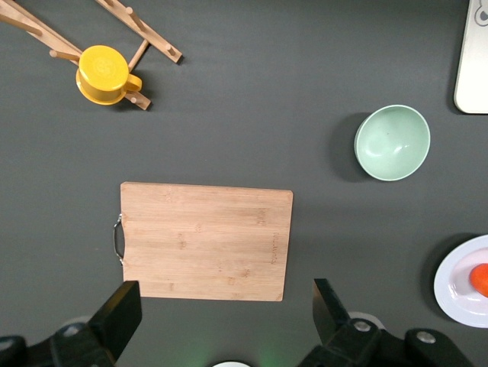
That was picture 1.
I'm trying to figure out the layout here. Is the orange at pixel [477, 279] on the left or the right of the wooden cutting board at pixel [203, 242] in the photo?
right

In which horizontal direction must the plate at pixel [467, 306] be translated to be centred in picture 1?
left

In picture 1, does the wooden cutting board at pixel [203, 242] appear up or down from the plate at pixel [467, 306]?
up

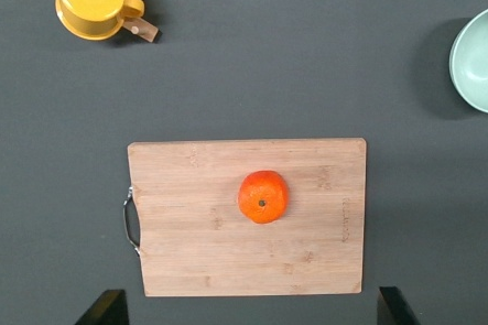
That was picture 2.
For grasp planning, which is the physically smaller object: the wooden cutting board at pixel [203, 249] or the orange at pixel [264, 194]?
the orange

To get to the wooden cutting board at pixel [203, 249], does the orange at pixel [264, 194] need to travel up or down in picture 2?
down

